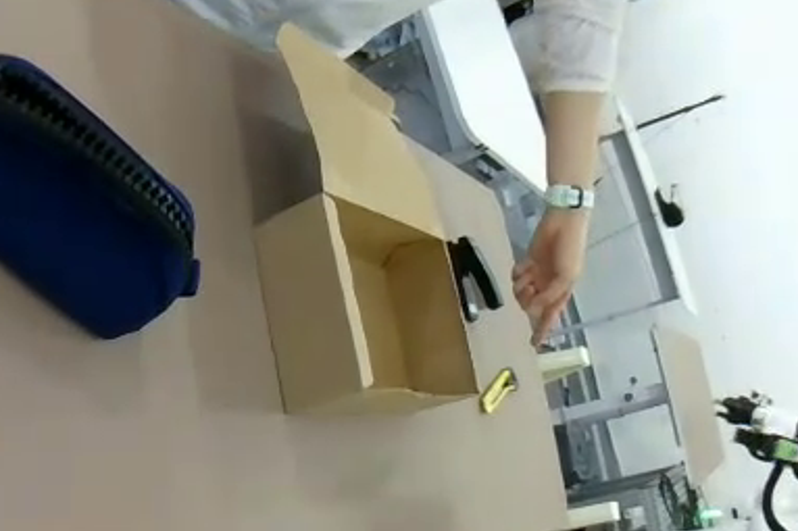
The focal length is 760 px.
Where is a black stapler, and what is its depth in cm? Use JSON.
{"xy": [476, 275], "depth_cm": 105.4}
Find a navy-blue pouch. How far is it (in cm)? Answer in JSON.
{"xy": [44, 190], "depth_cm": 43.8}
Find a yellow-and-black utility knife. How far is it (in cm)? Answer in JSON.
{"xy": [499, 392], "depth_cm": 107.0}
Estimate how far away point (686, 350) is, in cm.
287.5
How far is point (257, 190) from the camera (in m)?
0.724
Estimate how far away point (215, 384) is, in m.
0.611
